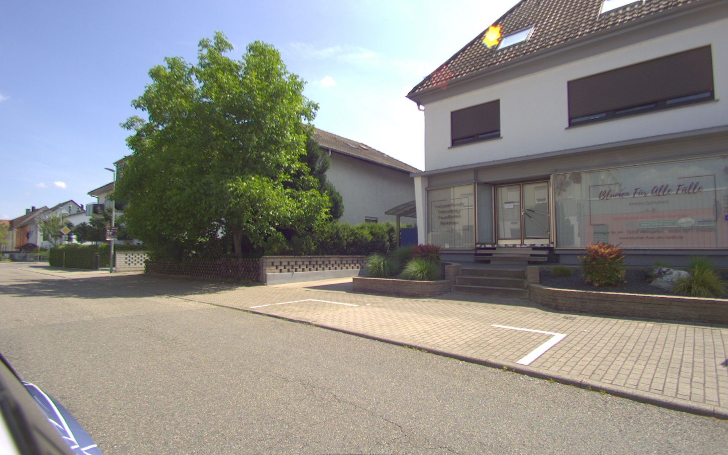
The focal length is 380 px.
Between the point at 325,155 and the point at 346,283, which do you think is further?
the point at 325,155

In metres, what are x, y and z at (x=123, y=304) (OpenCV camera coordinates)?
(-5.70, 1.85, 9.19)

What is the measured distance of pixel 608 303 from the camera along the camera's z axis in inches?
268

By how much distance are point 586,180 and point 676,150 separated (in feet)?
6.90

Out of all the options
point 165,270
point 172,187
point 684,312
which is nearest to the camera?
point 684,312

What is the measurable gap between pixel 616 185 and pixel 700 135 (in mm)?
2050

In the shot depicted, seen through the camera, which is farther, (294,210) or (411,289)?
(294,210)

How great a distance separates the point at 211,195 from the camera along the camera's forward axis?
43.3 ft

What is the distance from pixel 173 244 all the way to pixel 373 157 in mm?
12758

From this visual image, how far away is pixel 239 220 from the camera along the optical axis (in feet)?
45.8

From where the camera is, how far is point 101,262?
27.1m

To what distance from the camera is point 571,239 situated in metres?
11.3

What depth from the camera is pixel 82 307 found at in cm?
839

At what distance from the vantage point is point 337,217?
62.0 ft

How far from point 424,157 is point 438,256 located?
221 inches

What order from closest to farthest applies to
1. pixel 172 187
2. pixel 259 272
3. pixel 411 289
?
pixel 411 289 → pixel 259 272 → pixel 172 187

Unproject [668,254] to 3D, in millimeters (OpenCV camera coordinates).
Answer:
(8037, 729, 9816)

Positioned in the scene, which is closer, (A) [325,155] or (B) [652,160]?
(B) [652,160]

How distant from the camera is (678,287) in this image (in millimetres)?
6761

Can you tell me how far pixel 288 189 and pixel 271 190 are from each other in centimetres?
334

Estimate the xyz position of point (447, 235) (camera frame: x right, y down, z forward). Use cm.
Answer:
(328, 32, 1385)

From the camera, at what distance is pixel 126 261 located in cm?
2473

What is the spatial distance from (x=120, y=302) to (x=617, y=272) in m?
11.3
